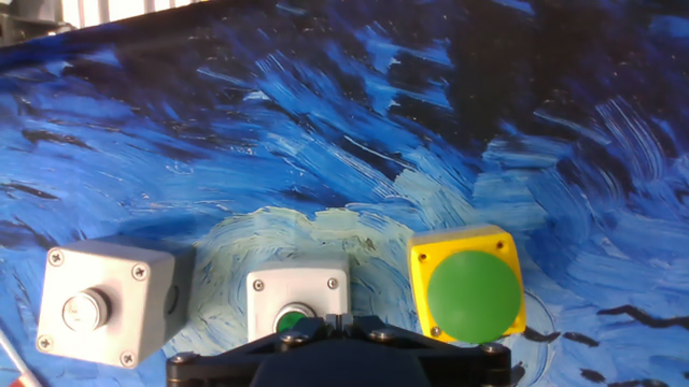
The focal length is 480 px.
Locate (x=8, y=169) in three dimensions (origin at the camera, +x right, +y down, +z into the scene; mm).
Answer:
(-291, -17, 418)

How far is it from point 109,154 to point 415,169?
0.258 m

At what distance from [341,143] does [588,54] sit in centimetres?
20.9

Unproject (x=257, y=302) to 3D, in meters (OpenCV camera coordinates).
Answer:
(-0.062, 0.079, 0.336)

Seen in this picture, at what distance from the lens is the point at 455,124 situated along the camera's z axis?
0.397 metres

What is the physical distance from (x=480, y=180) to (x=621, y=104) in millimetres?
126

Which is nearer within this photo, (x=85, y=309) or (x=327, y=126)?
(x=85, y=309)

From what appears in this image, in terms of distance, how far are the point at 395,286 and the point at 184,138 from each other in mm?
216

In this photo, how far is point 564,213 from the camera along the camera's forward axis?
0.395 metres

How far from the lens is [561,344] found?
0.398 meters

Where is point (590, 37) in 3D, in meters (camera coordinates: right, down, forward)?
(0.194, -0.121, 0.390)

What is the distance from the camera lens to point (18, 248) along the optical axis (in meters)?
0.420

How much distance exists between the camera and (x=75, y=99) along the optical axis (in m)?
0.413

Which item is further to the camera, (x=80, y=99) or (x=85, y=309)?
(x=80, y=99)

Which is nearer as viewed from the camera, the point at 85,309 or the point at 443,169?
the point at 85,309

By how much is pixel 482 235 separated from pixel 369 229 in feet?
0.330

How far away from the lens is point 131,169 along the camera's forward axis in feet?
1.352

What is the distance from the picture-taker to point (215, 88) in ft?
1.333

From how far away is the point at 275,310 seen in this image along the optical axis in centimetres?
33.5

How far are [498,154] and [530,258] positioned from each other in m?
0.089

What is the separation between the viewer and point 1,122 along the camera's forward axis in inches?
16.43
